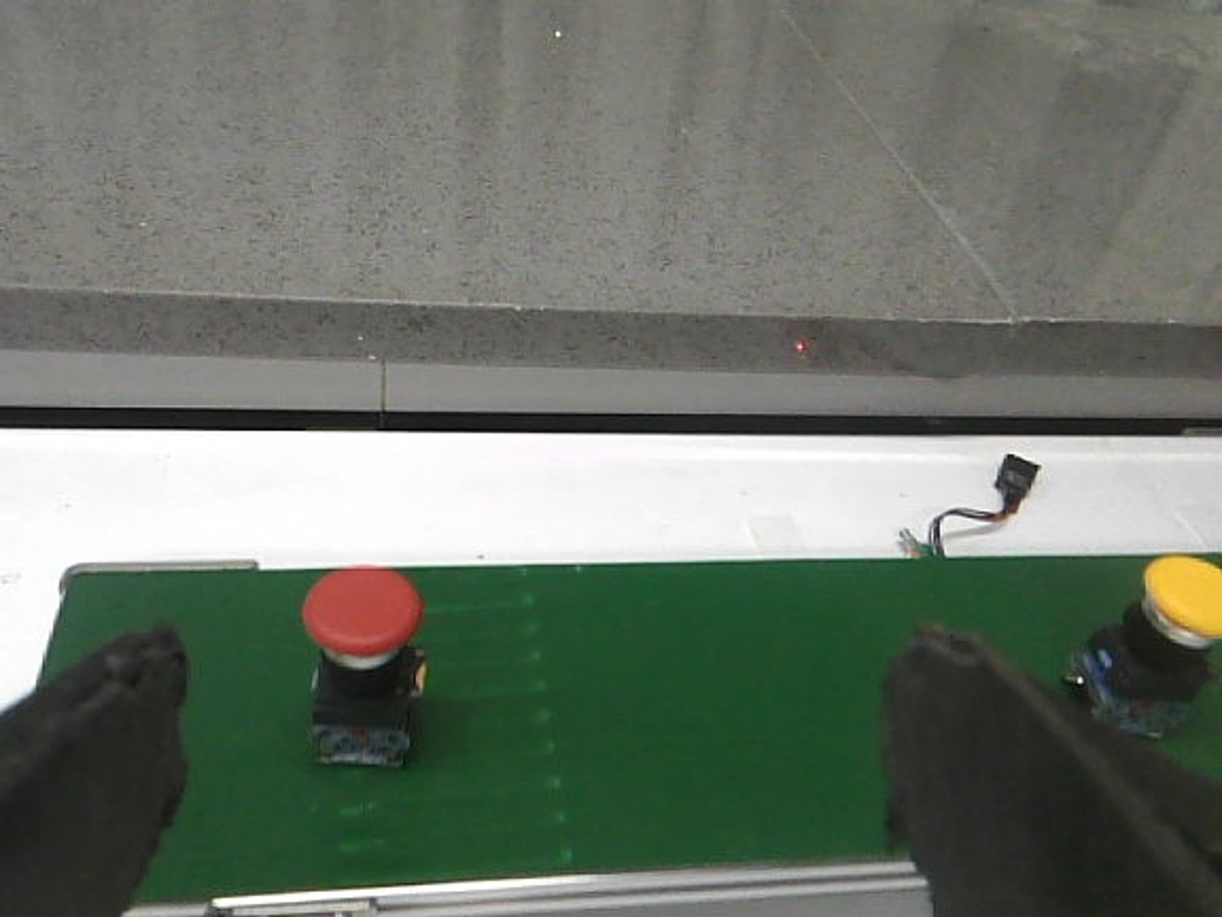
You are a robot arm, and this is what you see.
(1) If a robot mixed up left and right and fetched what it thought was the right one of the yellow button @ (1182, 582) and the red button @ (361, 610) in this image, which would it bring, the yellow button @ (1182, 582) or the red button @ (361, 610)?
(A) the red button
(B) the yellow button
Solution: A
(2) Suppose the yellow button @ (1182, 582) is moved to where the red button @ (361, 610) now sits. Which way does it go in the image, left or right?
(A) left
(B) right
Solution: A
